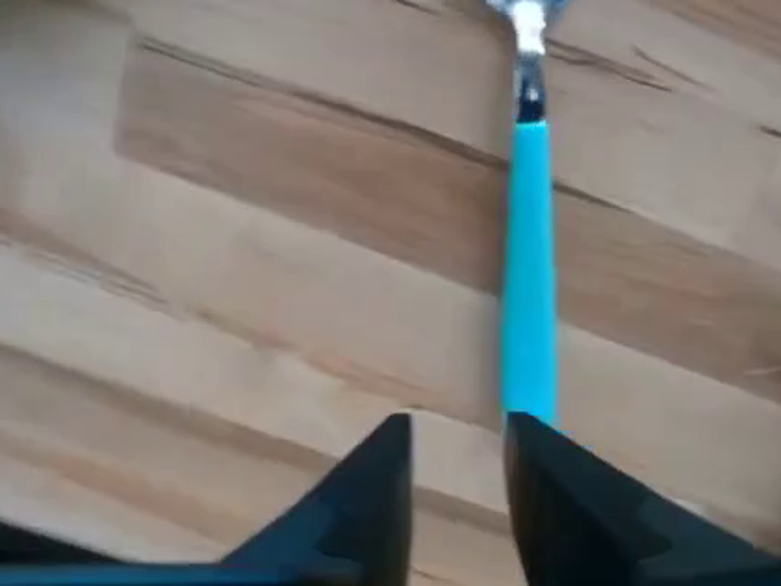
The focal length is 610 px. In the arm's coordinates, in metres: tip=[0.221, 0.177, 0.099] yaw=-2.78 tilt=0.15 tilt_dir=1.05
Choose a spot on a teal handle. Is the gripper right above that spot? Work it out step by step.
Teal handle: at (531, 284)
Spot straight below the gripper: (475, 248)
Offset right in the picture: about 0.020 m
Offset up in the picture: about -0.011 m
Picture right, in the arm's axes = (cos(yaw), sin(yaw)) = (cos(-2.78), sin(-2.78)) = (-0.935, -0.354)
Picture up, in the arm's axes = (-sin(yaw), cos(yaw)) = (0.354, -0.935)
Move = offset right * picture right + offset up * picture up = 0.020 * (-0.935, -0.354) + (-0.011) * (0.354, -0.935) = (-0.023, 0.003) m
Target = tip + move = (0.221, 0.177) + (-0.023, 0.003) = (0.198, 0.180) m
Length of the move = sqrt((-0.023)^2 + 0.003^2) = 0.023 m
Lined up (within 0.02 m)? 0.023 >= 0.02, so no
